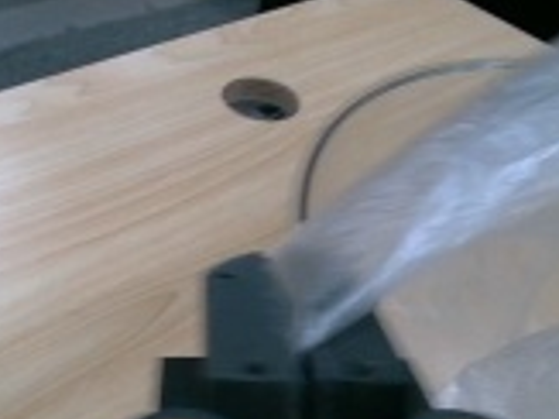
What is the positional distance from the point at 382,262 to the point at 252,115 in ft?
1.184

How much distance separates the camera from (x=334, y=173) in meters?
0.428

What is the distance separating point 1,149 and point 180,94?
11.9 cm

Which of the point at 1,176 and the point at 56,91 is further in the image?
the point at 56,91

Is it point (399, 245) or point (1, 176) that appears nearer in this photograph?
point (399, 245)

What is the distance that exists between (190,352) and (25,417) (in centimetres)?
7.4

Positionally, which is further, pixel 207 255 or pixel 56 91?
pixel 56 91

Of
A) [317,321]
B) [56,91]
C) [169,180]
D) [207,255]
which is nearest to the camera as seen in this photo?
[317,321]

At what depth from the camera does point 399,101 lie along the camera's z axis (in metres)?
0.501

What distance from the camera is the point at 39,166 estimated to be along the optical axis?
388mm

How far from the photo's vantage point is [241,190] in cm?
40.3

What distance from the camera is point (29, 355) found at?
295mm

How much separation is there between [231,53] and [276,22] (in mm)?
61

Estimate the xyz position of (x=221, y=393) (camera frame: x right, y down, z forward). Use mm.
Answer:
(-6, 20, 78)

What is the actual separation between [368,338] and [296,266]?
0.076ft

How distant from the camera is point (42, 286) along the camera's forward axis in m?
0.325

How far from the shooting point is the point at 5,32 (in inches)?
68.98

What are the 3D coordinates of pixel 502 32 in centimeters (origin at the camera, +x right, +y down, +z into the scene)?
(16.9, -13.4, 60.5)

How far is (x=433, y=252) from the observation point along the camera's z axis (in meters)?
0.116

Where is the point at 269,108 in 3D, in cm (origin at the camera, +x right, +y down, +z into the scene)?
(-0.8, -6.2, 46.9)

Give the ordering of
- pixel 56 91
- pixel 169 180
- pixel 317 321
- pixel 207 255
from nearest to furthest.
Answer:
pixel 317 321
pixel 207 255
pixel 169 180
pixel 56 91

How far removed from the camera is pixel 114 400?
287 millimetres

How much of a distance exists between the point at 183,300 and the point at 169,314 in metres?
0.011
